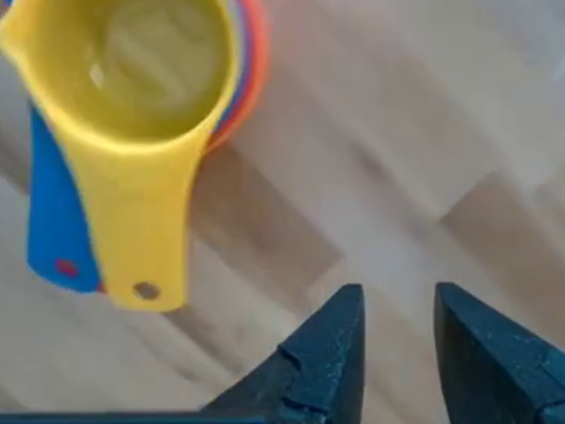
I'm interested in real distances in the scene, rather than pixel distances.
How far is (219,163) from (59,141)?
78 mm

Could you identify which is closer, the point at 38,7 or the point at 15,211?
the point at 38,7

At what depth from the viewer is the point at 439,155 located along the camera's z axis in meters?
0.24

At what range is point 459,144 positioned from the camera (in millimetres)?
235

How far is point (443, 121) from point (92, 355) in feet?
0.69

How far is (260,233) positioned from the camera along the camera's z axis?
25.4 centimetres

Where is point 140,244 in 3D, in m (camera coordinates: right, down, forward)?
(-0.051, 0.012, 0.198)

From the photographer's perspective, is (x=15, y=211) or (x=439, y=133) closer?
(x=439, y=133)

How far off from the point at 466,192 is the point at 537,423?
0.20 m

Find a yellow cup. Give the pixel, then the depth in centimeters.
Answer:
[141,48], 21.4 centimeters

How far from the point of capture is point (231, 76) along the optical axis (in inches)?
6.95

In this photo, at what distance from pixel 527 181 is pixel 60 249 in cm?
20.6

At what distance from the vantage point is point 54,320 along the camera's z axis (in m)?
0.28

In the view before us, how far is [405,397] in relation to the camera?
0.27 metres

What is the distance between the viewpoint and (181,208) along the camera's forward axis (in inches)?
7.50

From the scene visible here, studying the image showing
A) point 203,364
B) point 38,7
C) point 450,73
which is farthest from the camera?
point 203,364

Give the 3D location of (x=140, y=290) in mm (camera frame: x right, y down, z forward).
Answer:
(-55, 31, 212)

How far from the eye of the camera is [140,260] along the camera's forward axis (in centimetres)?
20.1
